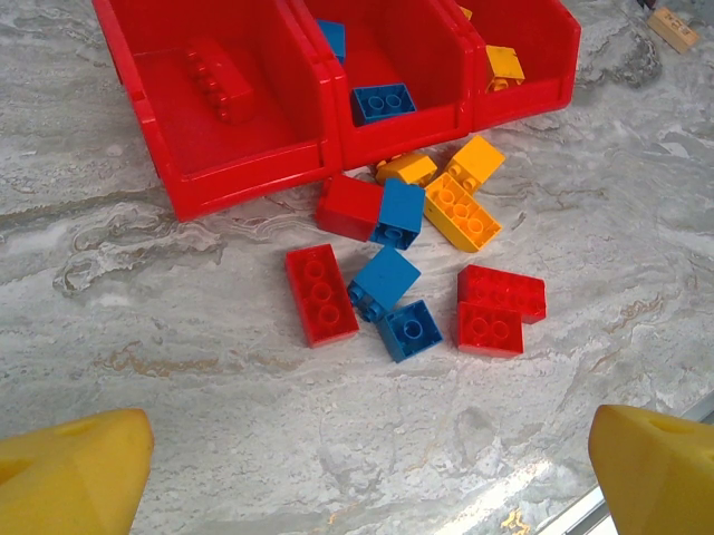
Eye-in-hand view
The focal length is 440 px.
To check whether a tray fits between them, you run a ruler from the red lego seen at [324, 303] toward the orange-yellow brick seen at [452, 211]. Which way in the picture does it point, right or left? right
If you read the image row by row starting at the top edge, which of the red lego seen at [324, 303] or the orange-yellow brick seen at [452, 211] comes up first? the orange-yellow brick
